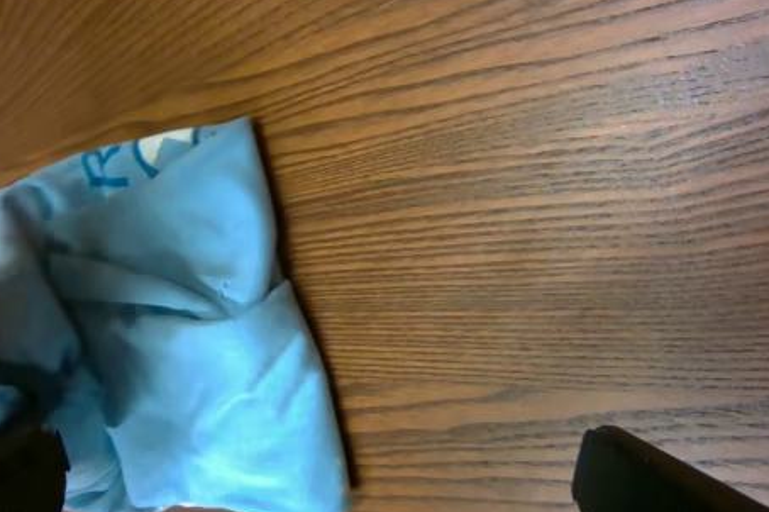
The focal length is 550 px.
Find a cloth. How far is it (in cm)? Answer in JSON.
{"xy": [127, 294], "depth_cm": 28.0}
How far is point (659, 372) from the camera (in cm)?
19.0
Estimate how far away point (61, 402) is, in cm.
26.5
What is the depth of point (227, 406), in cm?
27.1
